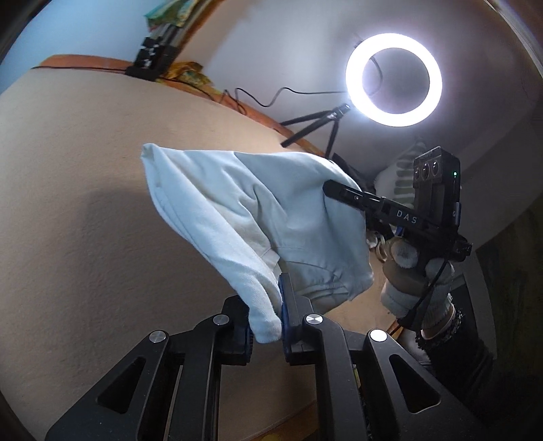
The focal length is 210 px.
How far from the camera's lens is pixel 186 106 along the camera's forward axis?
28.2 cm

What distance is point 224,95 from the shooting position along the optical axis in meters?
0.387

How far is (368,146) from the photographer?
66.7 centimetres

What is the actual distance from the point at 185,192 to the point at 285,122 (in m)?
0.490

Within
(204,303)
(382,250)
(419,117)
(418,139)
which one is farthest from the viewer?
(418,139)

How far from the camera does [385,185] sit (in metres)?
0.772

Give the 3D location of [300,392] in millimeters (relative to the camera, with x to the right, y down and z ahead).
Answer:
(33, 172, 161)

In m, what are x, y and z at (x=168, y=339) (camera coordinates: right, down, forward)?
(-0.038, 0.043, 0.064)

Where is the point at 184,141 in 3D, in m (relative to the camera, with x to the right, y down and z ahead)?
(-0.108, -0.109, 0.241)

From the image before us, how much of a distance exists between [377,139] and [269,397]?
0.789 m

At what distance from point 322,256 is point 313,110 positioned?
18.30 inches

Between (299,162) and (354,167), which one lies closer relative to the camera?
(299,162)

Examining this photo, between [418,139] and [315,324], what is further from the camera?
[418,139]

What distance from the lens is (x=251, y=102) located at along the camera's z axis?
1.494ft

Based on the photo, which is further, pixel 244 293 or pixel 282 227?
pixel 282 227

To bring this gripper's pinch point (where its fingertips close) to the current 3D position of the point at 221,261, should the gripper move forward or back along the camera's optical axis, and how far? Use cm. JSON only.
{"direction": "back", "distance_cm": 3.4}

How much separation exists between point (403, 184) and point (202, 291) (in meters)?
0.871

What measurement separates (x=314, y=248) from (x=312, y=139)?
513mm

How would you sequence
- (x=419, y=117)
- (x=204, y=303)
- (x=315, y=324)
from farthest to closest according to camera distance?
(x=419, y=117), (x=204, y=303), (x=315, y=324)

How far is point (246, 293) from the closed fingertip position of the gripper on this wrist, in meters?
0.040

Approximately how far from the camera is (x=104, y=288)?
0.357 ft

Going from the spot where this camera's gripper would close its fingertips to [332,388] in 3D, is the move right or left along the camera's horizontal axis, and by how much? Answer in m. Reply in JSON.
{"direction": "right", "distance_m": 0.019}

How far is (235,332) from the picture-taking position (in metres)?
0.077

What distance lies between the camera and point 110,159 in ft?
0.516

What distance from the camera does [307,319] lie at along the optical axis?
0.078m

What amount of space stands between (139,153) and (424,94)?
0.593 metres

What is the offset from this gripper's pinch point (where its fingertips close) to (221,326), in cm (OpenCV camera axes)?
(-1.8, 0.6, -5.5)
